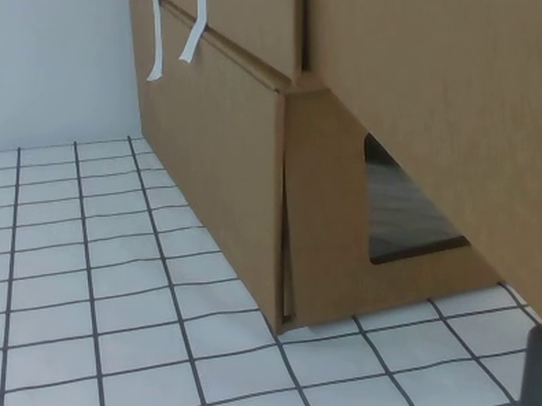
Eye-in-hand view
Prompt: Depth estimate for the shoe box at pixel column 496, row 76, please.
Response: 25.4 centimeters

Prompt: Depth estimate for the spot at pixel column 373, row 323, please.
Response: 46.6 centimeters

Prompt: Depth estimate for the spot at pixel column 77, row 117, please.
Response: 72.0 centimeters

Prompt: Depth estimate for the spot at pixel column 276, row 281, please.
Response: 44.6 centimeters

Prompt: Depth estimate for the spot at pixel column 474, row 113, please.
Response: 26.8 centimeters

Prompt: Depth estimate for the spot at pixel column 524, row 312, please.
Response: 47.2 centimeters

